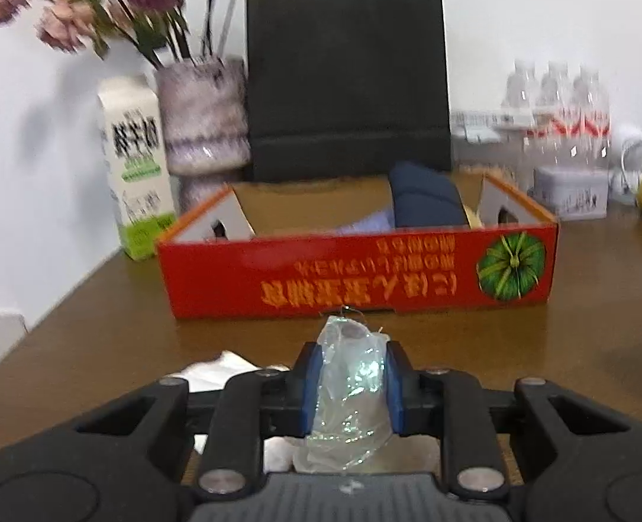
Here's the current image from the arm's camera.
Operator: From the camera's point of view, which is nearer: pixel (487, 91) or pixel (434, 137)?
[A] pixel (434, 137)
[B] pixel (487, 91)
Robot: [A] pixel (434, 137)
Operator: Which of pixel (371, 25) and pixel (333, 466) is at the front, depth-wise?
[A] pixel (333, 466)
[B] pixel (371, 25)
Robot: [A] pixel (333, 466)
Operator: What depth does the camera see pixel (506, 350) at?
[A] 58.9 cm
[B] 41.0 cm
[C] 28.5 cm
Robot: [C] 28.5 cm
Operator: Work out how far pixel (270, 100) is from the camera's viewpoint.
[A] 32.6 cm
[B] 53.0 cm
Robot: [B] 53.0 cm
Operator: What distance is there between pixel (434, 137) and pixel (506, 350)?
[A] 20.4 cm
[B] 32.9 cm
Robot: [B] 32.9 cm
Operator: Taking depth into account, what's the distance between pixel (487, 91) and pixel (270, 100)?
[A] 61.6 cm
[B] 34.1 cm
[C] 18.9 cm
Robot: [B] 34.1 cm
